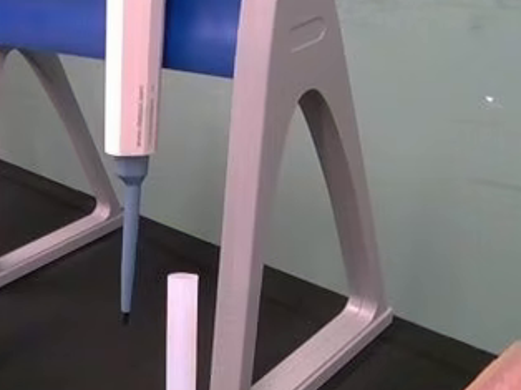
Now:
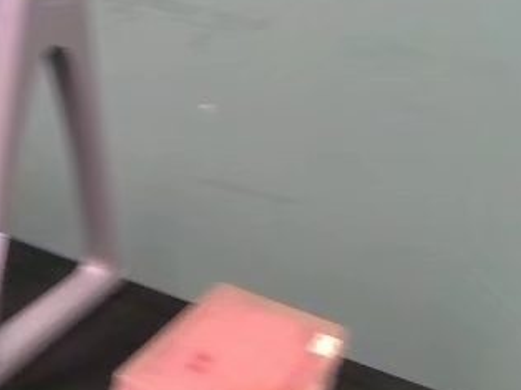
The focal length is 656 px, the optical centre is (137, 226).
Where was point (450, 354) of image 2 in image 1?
out of view
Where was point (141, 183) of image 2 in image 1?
[409, 188]
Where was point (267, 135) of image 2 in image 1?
out of view
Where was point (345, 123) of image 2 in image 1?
out of view
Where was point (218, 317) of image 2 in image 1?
[516, 389]
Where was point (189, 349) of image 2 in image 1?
out of view
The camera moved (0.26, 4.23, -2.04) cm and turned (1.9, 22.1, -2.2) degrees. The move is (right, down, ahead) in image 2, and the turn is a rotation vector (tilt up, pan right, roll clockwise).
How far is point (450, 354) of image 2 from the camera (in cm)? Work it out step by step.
Same point in image 1: out of view, so can't triangulate
Estimated depth ~ 69.3 cm
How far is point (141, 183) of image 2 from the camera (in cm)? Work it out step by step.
Same point in image 1: (409, 188)
Lens distortion: small
With the camera's turn undone = (409, 188) rotated by (-1.9, -22.1, 2.2) degrees = (142, 217)
Shift in y = 217 - 183 = 34 px
Pixels from centre = 217 - 226 = -9 px
Depth = (focal length * move down - pixels from centre * move ahead) / shift = (656 * 4.23 - (-9) * (-2.04)) / 34 = (2774.88 - 18.36) / 34 = 2756.52 / 34 = 81.1 cm
